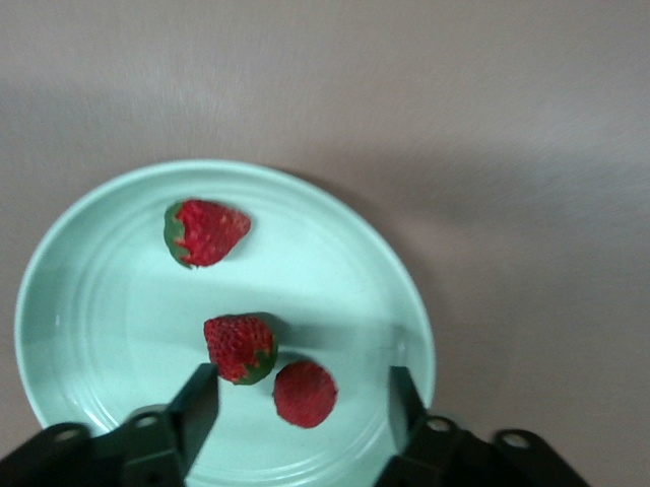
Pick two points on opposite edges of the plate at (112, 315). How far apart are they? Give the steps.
Real size: about 19.2 cm
Edge pixels: (15, 323), (429, 323)
Apparent size = 429 - 15 = 414 px
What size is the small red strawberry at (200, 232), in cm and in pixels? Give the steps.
Real size: about 3.7 cm
Edge pixels: (164, 232), (247, 232)
Apparent size = 247 - 164 = 83 px
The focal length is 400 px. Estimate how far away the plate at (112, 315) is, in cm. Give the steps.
Depth = focal length * real size / apparent size = 400 * 19.2 / 414 = 18.6 cm
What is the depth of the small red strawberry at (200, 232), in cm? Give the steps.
Depth = focal length * real size / apparent size = 400 * 3.7 / 83 = 17.8 cm
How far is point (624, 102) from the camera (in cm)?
17.3
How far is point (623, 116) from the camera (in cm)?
17.5
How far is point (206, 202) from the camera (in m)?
0.17
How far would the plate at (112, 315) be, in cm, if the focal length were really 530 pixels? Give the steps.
Depth = focal length * real size / apparent size = 530 * 19.2 / 414 = 24.6 cm
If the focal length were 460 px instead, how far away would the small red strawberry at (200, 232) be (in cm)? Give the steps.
Depth = focal length * real size / apparent size = 460 * 3.7 / 83 = 20.5 cm
